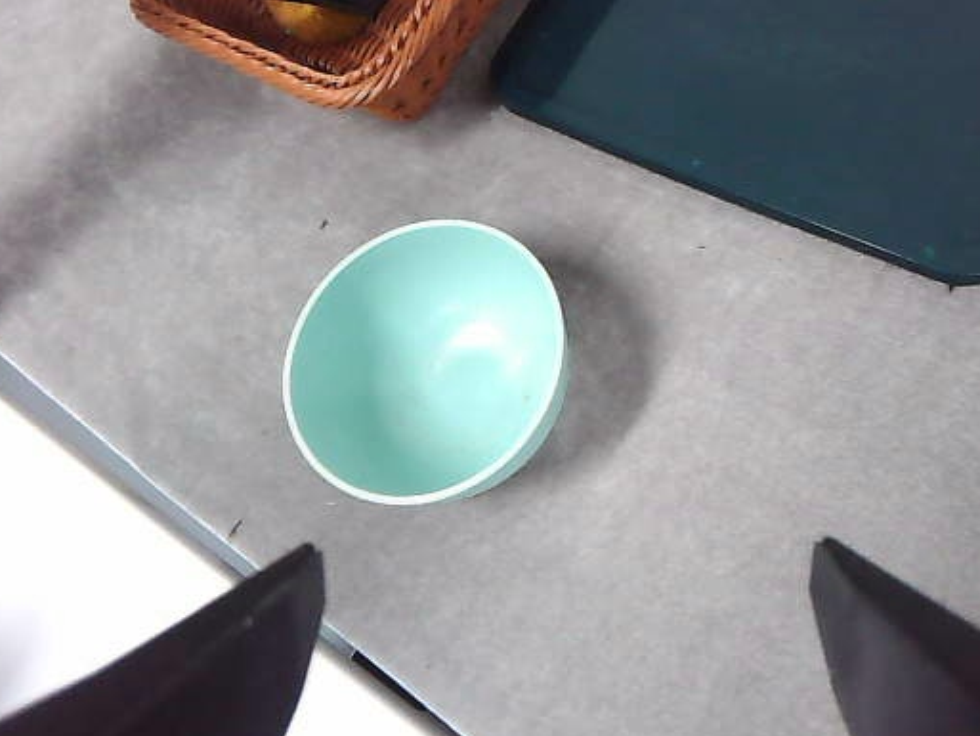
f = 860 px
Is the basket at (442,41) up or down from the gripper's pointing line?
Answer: The gripper should go up.
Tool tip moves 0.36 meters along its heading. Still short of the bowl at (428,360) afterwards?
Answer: No
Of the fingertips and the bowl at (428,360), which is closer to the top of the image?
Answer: The bowl at (428,360) is closer to the top edge than the fingertips.
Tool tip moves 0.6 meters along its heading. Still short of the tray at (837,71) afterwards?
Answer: No
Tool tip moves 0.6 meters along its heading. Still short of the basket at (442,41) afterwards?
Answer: No
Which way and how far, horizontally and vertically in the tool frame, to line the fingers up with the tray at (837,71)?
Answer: It's 12.2 centimeters to the right and 5.3 centimeters up.
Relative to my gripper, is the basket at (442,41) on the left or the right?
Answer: Looks like left.
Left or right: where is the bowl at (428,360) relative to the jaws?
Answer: Should be left.
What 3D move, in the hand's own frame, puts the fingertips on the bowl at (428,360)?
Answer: The hand-frame displacement from the fingertips to the bowl at (428,360) is 6.3 centimeters to the left, 6.9 centimeters down and 26.2 centimeters forward.
